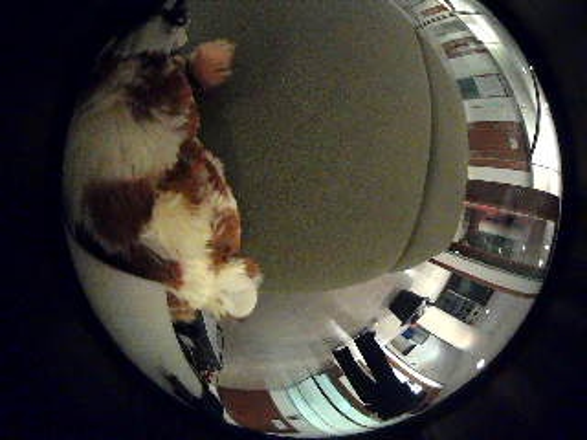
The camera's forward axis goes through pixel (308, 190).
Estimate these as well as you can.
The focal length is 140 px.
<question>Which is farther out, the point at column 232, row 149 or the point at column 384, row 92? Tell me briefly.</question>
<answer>Probably the point at column 384, row 92.</answer>
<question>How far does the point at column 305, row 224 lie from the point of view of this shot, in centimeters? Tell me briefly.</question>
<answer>Looks like 10.1 centimetres.</answer>
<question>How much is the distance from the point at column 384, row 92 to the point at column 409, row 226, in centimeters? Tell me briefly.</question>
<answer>About 18.1 centimetres.</answer>
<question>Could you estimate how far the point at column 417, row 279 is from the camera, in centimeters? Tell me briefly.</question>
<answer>Depth: 127.3 centimetres.</answer>
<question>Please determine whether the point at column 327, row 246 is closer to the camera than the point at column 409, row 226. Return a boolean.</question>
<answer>True</answer>
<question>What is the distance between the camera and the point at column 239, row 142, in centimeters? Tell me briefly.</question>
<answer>7.5 centimetres.</answer>
